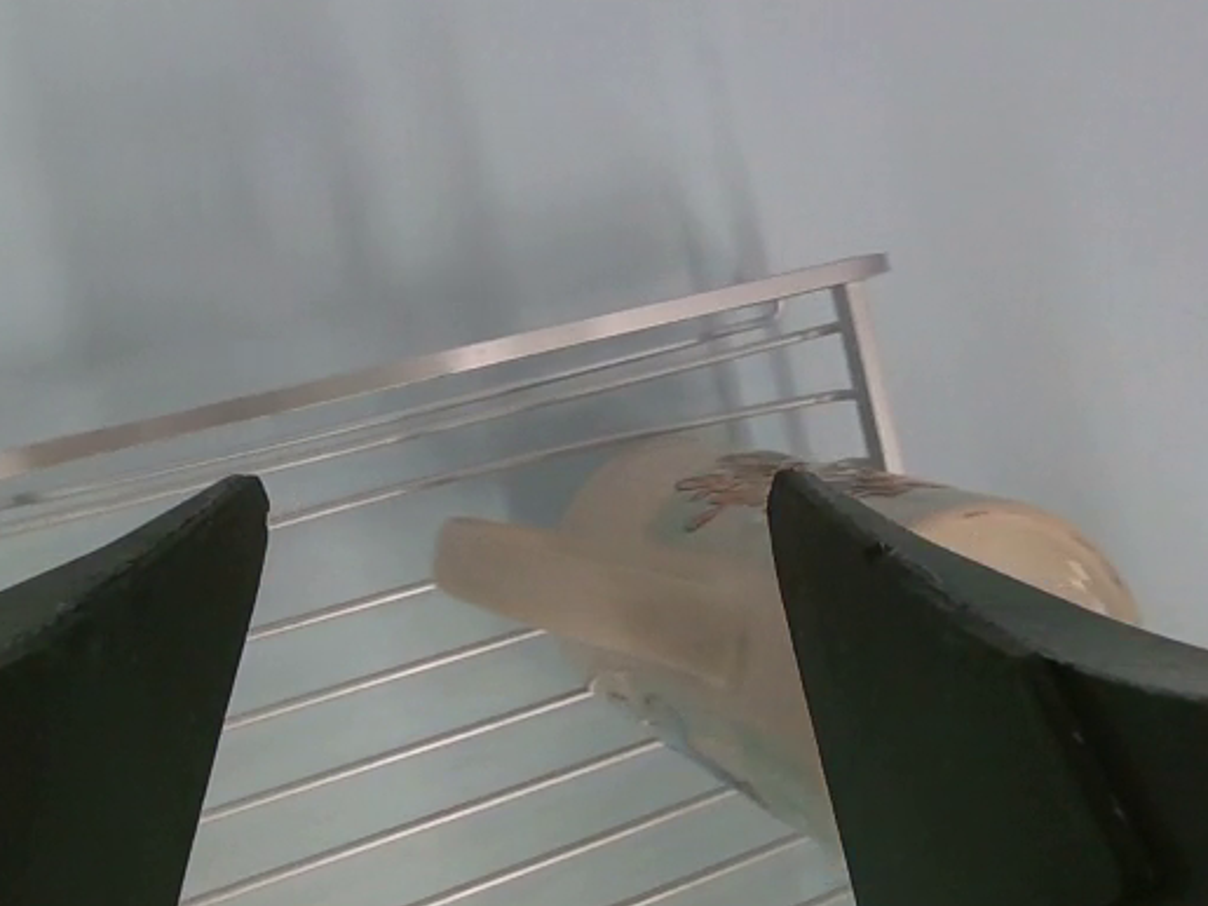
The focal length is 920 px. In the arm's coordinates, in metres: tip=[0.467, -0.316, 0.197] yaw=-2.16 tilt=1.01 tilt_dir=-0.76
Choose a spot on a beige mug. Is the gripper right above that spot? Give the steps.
Beige mug: at (655, 587)
Spot straight below the gripper: (389, 489)
Offset right in the picture ≈ 0.041 m
Offset up in the picture ≈ -0.021 m
Picture right, in the arm's axes = (cos(yaw), sin(yaw)) = (cos(-2.16), sin(-2.16)) = (-0.556, -0.831)
Picture up, in the arm's axes = (-sin(yaw), cos(yaw)) = (0.831, -0.556)
Move = offset right · picture right + offset up · picture up = 0.041 · (-0.556, -0.831) + (-0.021) · (0.831, -0.556) = (-0.040, -0.022) m
Goal = tip + move = (0.467, -0.316) + (-0.040, -0.022) = (0.427, -0.338) m
Distance to move = √((-0.040)² + (-0.022)²) = 0.046 m
Lined up (within 0.02 m)? 0.046 ≥ 0.02, so no
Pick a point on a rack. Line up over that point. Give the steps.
Rack: at (421, 778)
Spot straight below the gripper: (389, 489)
Offset right in the picture ≈ 0.012 m
Offset up in the picture ≈ -0.100 m
Picture right, in the arm's axes = (cos(yaw), sin(yaw)) = (cos(-2.16), sin(-2.16)) = (-0.556, -0.831)
Picture up, in the arm's axes = (-sin(yaw), cos(yaw)) = (0.831, -0.556)
Move = offset right · picture right + offset up · picture up = 0.012 · (-0.556, -0.831) + (-0.100) · (0.831, -0.556) = (-0.090, 0.046) m
Goal = tip + move = (0.467, -0.316) + (-0.090, 0.046) = (0.377, -0.270) m
Distance to move = √((-0.090)² + 0.046²) = 0.101 m
Lined up to begin with (within 0.02 m)? 0.101 ≥ 0.02, so no
